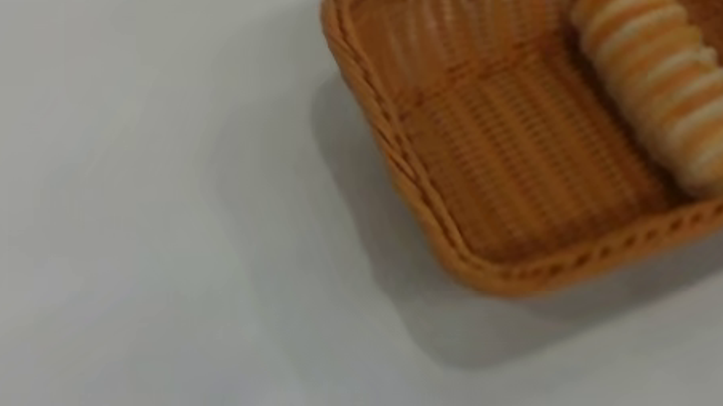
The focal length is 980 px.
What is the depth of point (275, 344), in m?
0.493
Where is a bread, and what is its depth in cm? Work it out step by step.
Location: (674, 101)
Opposite edges: (622, 117), (710, 48)
Apparent size = sqrt((710 - 622)^2 + (117 - 48)^2) = 112 px
True size ≈ 5.8 cm
Distance = focal length * true size / apparent size = 980 * 5.8 / 112 = 50.8 cm
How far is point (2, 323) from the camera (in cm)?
48.1
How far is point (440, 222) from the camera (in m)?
0.443
